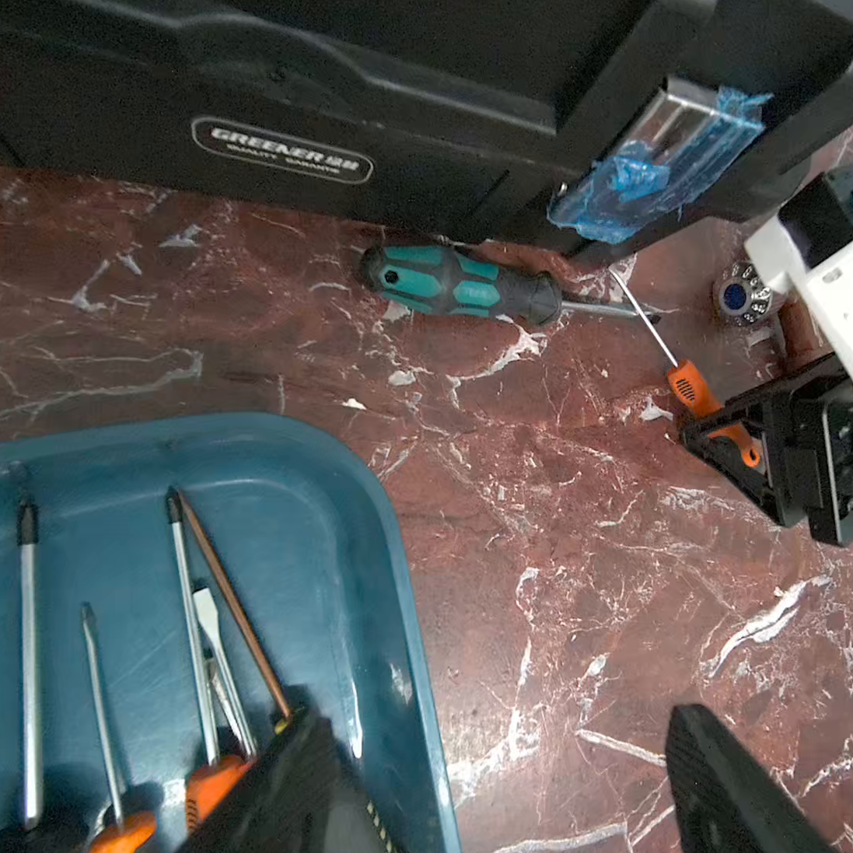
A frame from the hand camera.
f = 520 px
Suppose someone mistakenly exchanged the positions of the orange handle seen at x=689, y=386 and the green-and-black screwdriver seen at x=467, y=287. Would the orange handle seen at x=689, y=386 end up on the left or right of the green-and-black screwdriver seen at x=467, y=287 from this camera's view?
left
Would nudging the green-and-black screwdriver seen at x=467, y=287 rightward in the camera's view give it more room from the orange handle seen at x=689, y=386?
no
